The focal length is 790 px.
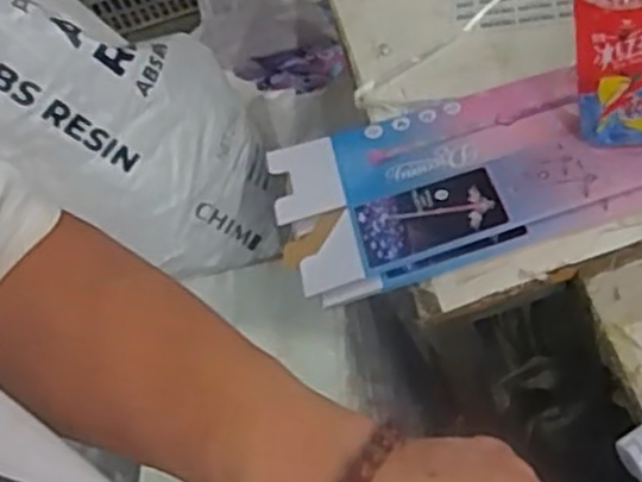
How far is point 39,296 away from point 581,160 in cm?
52.6

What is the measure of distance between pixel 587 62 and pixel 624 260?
182 millimetres

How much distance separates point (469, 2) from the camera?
102.2 cm

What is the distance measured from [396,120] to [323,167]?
100 mm

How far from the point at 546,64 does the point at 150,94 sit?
0.499 m

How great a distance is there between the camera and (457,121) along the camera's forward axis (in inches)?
32.70

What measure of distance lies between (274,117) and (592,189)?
1.984 feet

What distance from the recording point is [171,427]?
0.338 meters

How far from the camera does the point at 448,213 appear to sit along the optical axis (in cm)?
74.3

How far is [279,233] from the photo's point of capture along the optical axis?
3.742 ft

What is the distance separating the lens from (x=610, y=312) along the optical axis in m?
0.636

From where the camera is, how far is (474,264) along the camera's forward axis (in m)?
0.706

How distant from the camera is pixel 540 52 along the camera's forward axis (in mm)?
887

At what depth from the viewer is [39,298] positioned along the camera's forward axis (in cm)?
36.1

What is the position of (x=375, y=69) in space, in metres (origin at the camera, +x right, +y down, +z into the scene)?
(0.069, -0.212, 0.980)

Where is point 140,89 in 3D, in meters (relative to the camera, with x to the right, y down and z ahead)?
(-0.209, -0.190, 1.054)

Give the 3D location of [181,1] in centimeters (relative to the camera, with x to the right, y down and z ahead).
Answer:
(-44.5, -81.4, 282.1)
